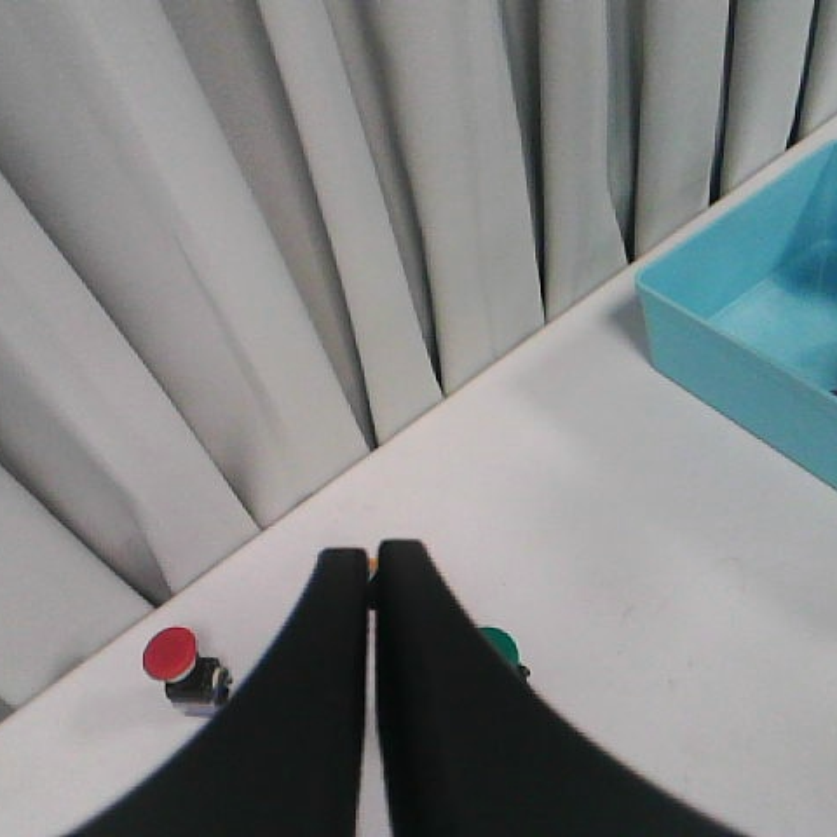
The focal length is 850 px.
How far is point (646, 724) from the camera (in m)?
0.545
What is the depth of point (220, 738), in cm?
7.1
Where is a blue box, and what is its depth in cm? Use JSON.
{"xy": [761, 306], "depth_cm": 74.8}
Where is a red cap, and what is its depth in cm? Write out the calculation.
Position in the image: (171, 653)
Edge pixels: (143, 653), (196, 653)
Apparent size = 196 - 143 = 53 px
Physical size ~ 3.6 cm
Depth = focal length * physical size / apparent size = 850 * 3.6 / 53 = 57.7 cm
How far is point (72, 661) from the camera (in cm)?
67.7
